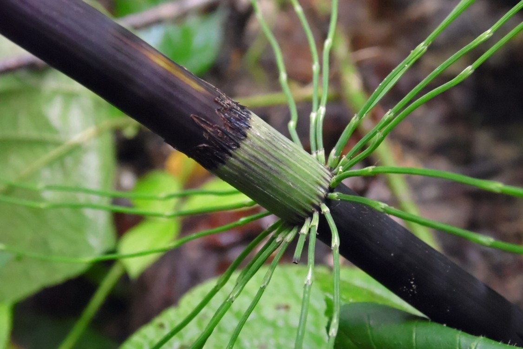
Of the broad leaf in background located at [268, 311] and the green nodal sheath located at [276, 172], the more remote from the camera is the broad leaf in background.
Of pixel [22, 172] and pixel [297, 207], the more remote from the camera is pixel [22, 172].
The distance of the green nodal sheath located at [276, 172] from the broad leaf in background located at [268, 311] is about 0.056 m.
